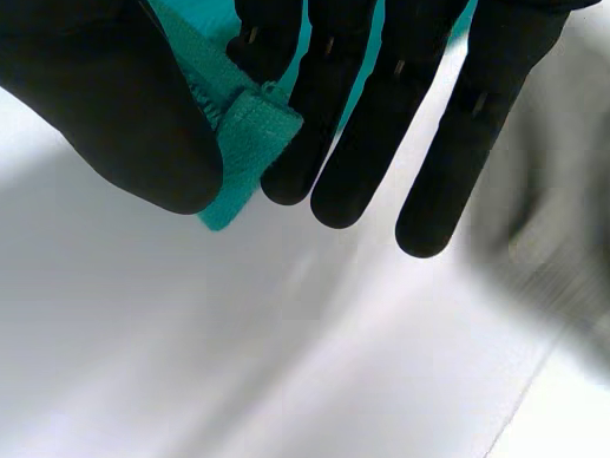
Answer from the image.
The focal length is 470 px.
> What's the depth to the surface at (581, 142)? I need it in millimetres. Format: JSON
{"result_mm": 276}
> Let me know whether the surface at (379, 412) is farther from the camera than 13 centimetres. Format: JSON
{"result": true}
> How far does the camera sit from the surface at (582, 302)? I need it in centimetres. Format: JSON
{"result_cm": 25}
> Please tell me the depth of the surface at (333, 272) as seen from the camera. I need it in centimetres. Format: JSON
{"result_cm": 21}
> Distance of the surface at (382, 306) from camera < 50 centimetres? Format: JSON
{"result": true}
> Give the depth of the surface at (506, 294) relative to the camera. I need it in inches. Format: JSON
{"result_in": 9}
